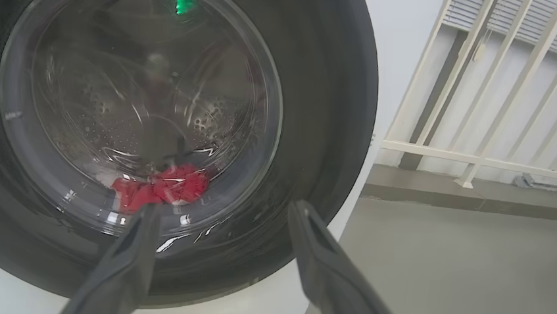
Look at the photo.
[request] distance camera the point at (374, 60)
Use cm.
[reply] 33.7
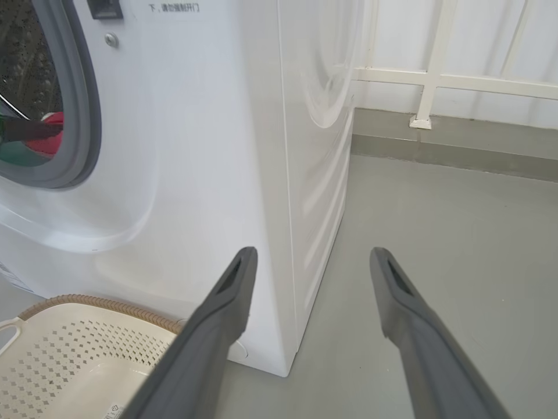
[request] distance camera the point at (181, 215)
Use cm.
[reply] 25.4
